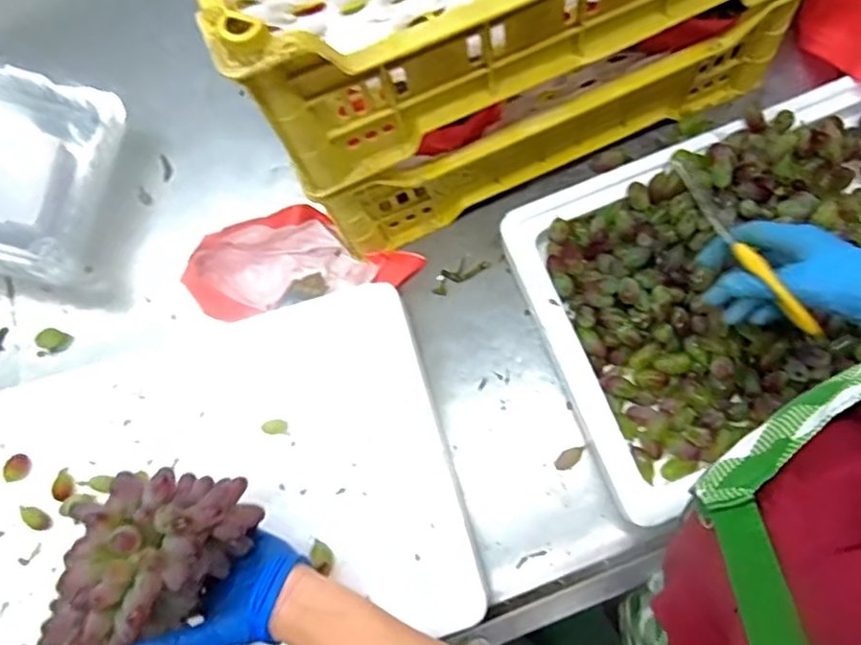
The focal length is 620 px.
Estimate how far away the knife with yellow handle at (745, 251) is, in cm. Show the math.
Edge pixels: (669, 165), (818, 337)
Physical size ~ 16.1 cm
Size in pixels = sqrt((818 - 669)**2 + (337 - 165)**2) = 228 px
Distance = focal length * physical size / size in pixels = 620 * 16.1 / 228 = 43.8 cm
